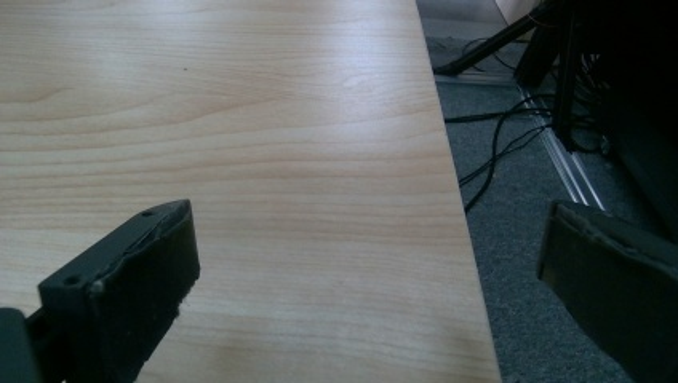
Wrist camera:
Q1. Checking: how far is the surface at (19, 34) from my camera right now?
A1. 8.3 in

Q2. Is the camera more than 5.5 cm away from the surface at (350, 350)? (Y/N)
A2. Y

